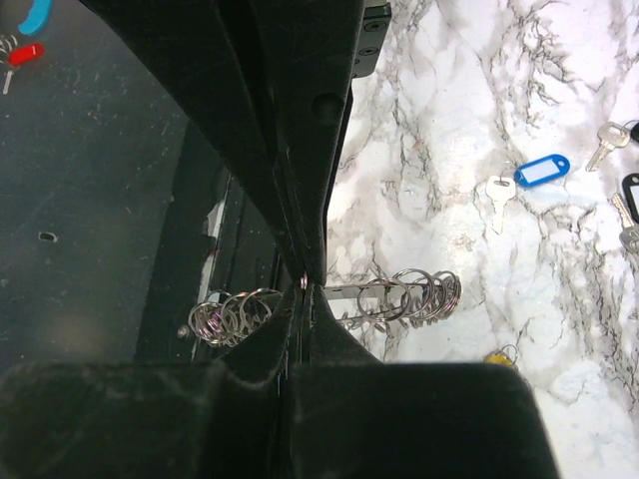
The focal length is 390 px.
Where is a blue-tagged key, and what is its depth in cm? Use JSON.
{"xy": [542, 170], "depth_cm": 34.9}
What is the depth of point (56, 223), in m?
0.42
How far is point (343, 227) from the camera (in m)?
0.37
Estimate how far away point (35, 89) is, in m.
0.48
